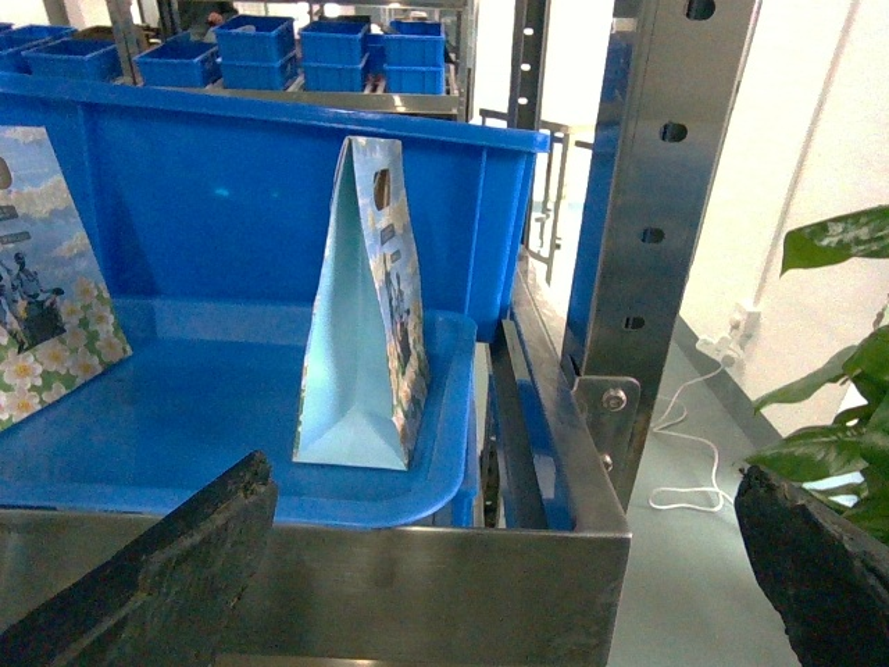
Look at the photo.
1. The flower gift bag located at (366, 368) on the left side of the tool?
yep
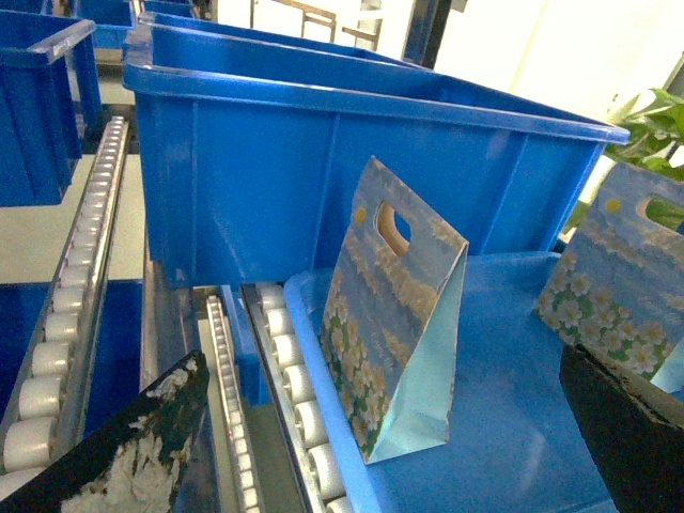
2. The blue bin located at (260, 133) on the left side of the tool?
yep
